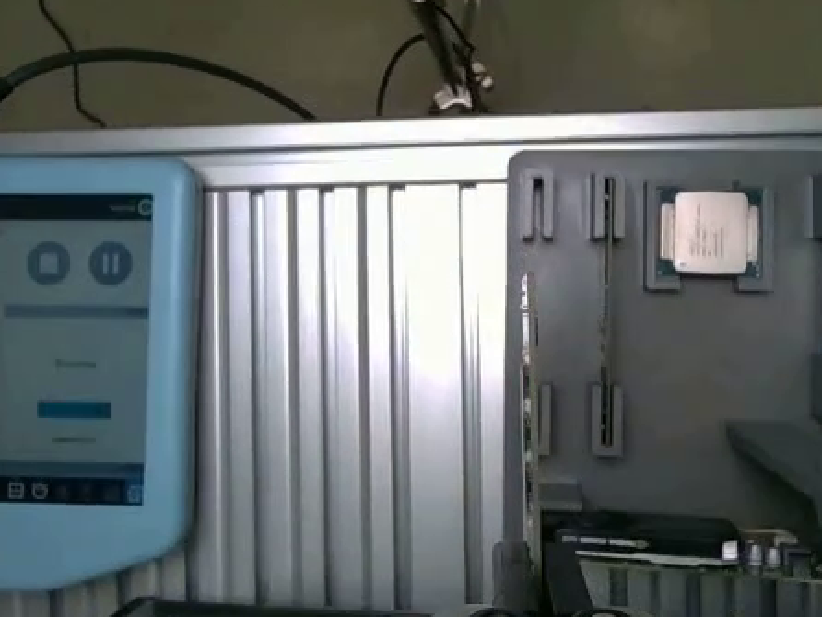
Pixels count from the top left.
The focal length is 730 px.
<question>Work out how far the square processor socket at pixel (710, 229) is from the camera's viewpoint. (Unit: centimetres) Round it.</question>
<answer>37</answer>
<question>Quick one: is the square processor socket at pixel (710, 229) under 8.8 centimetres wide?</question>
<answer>yes</answer>
